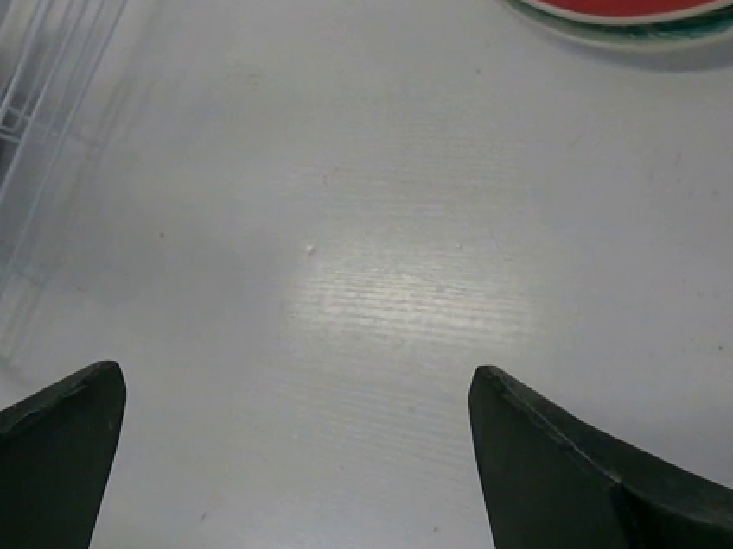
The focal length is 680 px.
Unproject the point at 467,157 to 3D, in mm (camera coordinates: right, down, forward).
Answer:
(53, -61, 365)

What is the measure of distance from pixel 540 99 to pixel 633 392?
0.152 m

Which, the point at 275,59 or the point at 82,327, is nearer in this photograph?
the point at 275,59

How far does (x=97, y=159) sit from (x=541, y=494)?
0.431 m

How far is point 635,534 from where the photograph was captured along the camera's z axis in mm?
72

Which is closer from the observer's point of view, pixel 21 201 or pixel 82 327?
pixel 82 327

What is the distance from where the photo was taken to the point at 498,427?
0.126 m

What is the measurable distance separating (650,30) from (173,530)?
37.6 cm

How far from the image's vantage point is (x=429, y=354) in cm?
36.1

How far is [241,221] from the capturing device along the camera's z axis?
1.353ft

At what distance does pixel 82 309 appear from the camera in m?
0.452

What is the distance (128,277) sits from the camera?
1.443 ft

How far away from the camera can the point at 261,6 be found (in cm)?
42.2

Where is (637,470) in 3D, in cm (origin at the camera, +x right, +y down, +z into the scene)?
(3.5, 2.6, 9.0)

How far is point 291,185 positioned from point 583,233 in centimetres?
16.6

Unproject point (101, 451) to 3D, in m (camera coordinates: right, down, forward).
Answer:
(-0.055, 0.037, 0.135)

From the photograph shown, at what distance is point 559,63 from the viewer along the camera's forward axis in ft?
1.155

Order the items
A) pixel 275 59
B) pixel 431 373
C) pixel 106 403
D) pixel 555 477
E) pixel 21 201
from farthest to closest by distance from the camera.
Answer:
pixel 21 201
pixel 275 59
pixel 431 373
pixel 106 403
pixel 555 477

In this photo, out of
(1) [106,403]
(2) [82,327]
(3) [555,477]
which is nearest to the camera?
(3) [555,477]

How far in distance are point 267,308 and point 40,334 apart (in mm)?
185

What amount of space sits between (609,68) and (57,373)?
39.0 cm

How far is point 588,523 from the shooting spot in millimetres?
85

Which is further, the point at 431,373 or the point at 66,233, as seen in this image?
the point at 66,233
